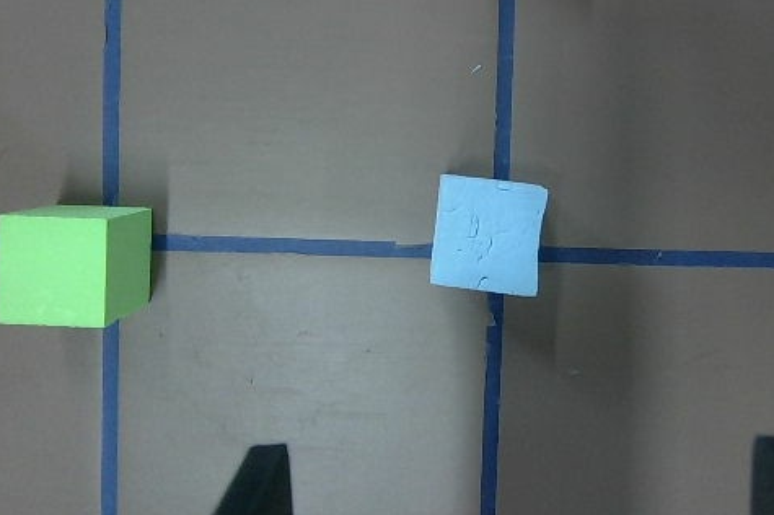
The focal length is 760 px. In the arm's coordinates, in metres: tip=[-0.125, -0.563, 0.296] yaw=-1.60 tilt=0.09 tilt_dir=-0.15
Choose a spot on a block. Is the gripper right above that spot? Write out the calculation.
Block: at (70, 259)
Going straight down, the gripper lands at: (479, 278)
Offset right in the picture ≈ -0.221 m
Offset up in the picture ≈ 0.015 m
Picture right, in the arm's axes = (cos(yaw), sin(yaw)) = (cos(-1.60), sin(-1.60)) = (-0.029, -1.000)
Picture up, in the arm's axes = (-sin(yaw), cos(yaw)) = (1.000, -0.029)
Move = offset right × picture right + offset up × picture up = -0.221 × (-0.029, -1.000) + 0.015 × (1.000, -0.029) = (0.021, 0.221) m
New position = tip + move = (-0.125, -0.563) + (0.021, 0.221) = (-0.104, -0.342) m
Length of the move = √(0.021² + 0.221²) = 0.222 m
Lined up (within 0.02 m)? 0.222 ≥ 0.02, so no
